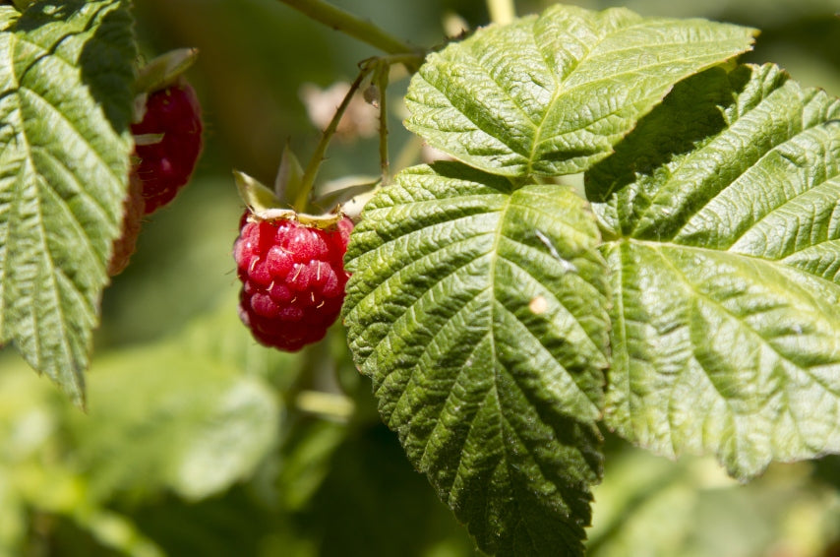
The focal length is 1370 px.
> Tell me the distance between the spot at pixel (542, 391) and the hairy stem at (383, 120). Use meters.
0.051 meters
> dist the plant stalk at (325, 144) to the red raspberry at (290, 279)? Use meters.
0.020 meters
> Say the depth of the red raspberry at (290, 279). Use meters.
0.198 meters
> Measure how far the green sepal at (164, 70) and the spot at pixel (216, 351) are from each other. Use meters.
0.100 meters
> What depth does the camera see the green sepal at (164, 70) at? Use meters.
0.204 meters
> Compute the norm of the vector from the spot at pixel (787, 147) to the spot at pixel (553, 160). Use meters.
0.034 meters
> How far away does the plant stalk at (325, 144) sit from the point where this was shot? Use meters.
0.199 meters
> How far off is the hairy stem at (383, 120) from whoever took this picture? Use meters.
0.198 meters
